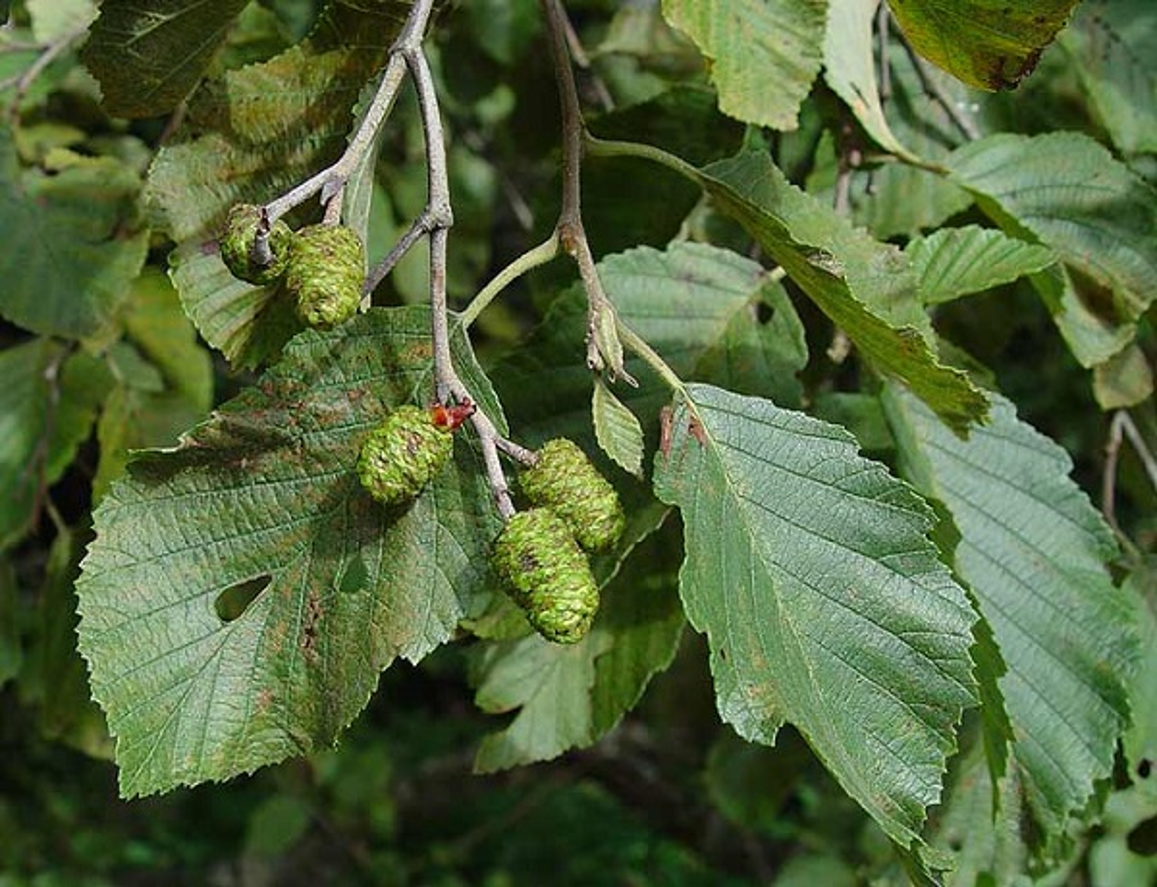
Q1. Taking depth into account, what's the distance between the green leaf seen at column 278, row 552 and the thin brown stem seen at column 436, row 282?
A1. around 5.0 centimeters

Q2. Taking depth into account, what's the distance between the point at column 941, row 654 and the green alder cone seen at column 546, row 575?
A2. around 6.0 centimeters

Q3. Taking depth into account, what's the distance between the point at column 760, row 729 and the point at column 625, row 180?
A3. around 14.0 centimeters

